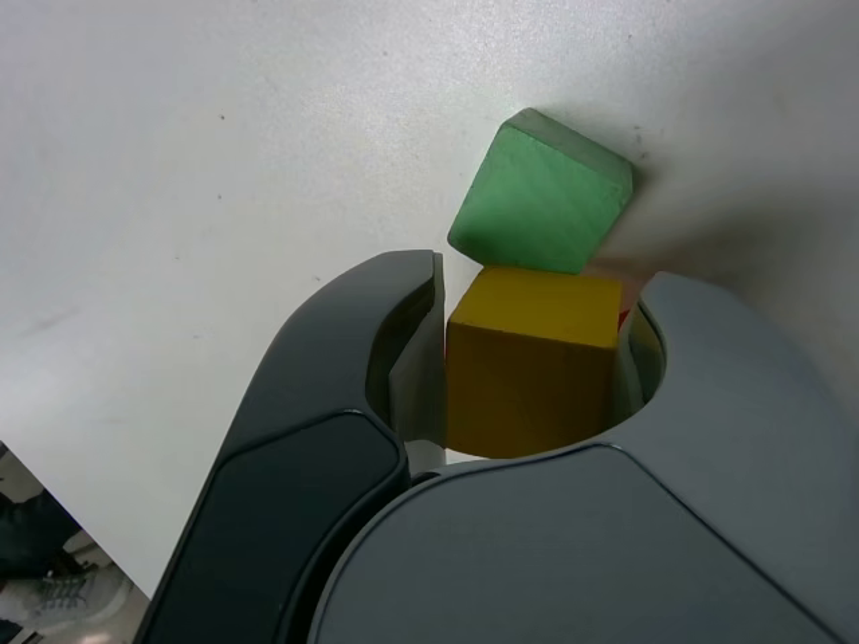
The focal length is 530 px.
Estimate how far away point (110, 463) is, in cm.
35.4
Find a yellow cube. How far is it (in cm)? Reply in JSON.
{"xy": [532, 334], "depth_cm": 11.5}
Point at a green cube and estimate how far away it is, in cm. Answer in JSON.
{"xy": [550, 191], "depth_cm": 14.3}
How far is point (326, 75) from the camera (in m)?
0.187
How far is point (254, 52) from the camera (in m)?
0.191
